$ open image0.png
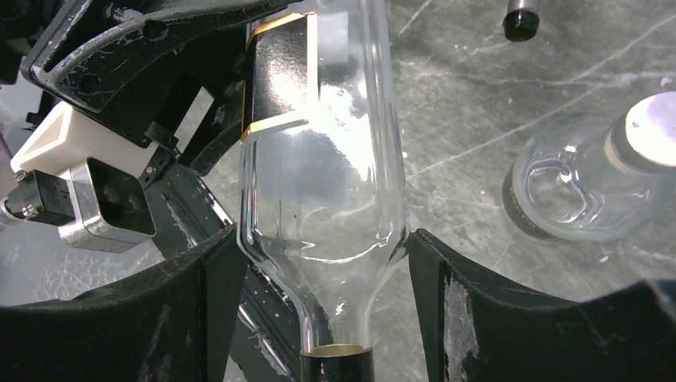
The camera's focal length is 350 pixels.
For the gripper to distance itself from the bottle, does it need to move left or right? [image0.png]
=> left
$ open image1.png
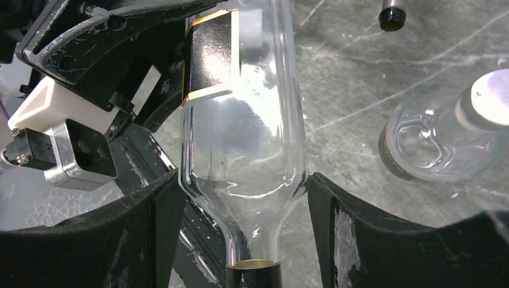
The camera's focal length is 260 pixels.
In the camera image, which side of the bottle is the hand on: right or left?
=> left
